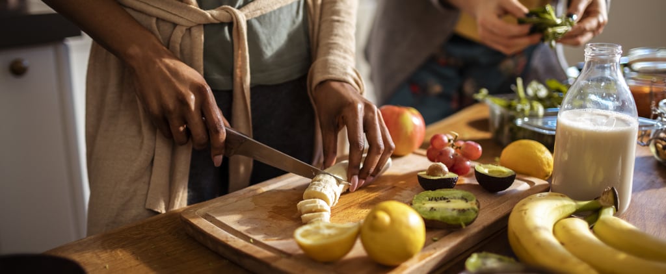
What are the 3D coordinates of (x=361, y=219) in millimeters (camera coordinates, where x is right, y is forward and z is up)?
(50, 1007, -148)

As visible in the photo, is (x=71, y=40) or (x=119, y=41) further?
(x=71, y=40)

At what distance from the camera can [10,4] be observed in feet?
6.78

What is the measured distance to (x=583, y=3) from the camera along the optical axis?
5.11 feet

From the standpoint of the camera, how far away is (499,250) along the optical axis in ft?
3.06

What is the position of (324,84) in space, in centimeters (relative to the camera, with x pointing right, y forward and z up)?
(-2, 123, 12)

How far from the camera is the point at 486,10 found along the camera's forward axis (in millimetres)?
1574

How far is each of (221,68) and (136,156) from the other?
254 millimetres

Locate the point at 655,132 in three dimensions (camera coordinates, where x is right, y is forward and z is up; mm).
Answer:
(746, 1310, 10)

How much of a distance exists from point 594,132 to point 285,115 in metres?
0.67

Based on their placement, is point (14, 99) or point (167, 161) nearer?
point (167, 161)

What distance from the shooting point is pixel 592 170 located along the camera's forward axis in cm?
101

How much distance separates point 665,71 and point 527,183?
0.77 meters

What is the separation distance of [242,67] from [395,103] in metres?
1.09

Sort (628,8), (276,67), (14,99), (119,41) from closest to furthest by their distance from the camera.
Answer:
(119,41), (276,67), (14,99), (628,8)

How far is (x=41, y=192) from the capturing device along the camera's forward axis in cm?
199

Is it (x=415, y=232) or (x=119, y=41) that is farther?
(x=119, y=41)

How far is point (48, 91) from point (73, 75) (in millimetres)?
266

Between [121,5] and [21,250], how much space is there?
1281mm

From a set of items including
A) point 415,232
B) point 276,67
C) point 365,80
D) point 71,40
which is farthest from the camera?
point 365,80

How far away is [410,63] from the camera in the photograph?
2.11m

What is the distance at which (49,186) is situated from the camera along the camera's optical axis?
201 centimetres

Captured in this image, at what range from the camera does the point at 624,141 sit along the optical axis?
38.9 inches
